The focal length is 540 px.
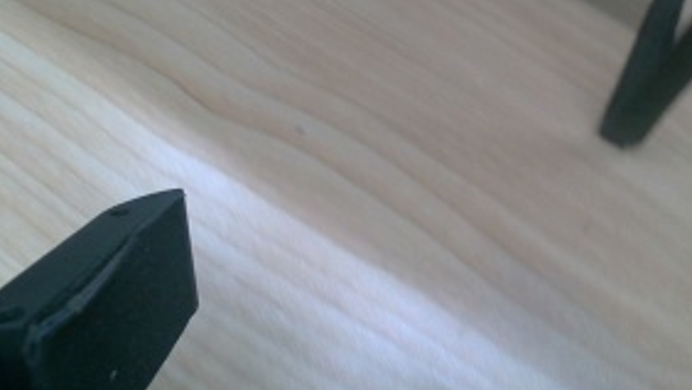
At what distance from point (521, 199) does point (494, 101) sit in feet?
0.144

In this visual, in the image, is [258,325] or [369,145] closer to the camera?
[258,325]

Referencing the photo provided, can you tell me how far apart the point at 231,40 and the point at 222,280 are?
3.34 inches

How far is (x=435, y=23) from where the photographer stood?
211 millimetres

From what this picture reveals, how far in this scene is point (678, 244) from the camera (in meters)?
0.172

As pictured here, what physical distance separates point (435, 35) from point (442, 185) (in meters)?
0.075

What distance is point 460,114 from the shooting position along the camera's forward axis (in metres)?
0.183

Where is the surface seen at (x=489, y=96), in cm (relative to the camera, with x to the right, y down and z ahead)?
(5.3, -3.6, 19.2)

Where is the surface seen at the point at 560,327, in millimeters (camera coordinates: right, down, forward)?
(59, 37, 144)

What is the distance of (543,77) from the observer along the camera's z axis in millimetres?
207

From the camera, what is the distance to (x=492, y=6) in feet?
0.753

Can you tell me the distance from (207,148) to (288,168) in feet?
0.074

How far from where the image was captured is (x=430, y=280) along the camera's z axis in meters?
0.143

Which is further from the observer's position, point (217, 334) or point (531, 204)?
point (531, 204)

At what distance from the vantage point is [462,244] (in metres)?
0.152

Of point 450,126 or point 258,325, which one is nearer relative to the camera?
point 258,325

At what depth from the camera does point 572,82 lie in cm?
21.0
